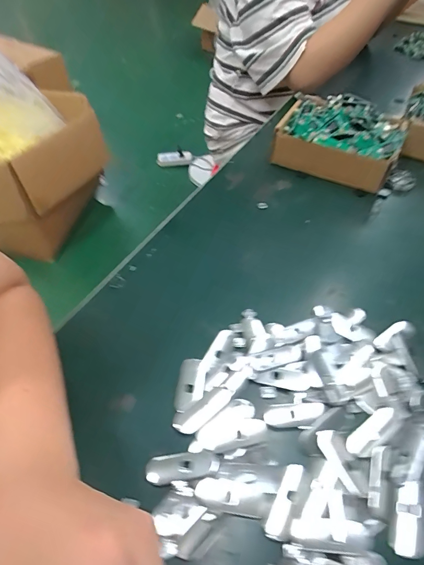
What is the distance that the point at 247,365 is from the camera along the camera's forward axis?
0.33 meters

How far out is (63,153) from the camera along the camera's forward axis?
1207mm

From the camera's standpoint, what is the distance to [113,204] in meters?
1.54

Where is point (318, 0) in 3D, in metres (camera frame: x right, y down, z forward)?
(0.201, -0.532, 0.681)

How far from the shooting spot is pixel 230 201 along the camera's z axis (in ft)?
1.60

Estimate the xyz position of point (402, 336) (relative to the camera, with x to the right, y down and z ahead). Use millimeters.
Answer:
(185, 52, 350)

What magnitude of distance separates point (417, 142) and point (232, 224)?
1.061 ft

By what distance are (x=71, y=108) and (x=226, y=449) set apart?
131.3cm

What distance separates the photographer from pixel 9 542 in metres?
0.14

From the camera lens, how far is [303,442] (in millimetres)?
290

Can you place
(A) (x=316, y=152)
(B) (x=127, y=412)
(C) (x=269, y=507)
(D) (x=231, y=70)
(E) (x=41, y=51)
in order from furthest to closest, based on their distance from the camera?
(E) (x=41, y=51)
(D) (x=231, y=70)
(A) (x=316, y=152)
(B) (x=127, y=412)
(C) (x=269, y=507)

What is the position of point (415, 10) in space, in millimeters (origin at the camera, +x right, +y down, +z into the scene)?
(611, -816, 1082)

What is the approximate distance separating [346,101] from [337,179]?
0.356 ft

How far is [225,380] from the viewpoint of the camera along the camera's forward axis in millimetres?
320

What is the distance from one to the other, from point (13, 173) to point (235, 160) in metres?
0.84

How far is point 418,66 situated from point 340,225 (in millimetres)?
651

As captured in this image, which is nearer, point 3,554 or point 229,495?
point 3,554

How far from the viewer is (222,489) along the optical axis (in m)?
0.26

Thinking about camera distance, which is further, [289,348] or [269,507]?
[289,348]

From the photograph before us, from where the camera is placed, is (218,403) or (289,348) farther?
(289,348)

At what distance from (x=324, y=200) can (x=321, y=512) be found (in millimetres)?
374

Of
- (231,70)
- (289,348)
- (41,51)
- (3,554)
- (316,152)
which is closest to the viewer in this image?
(3,554)

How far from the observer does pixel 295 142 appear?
503 millimetres
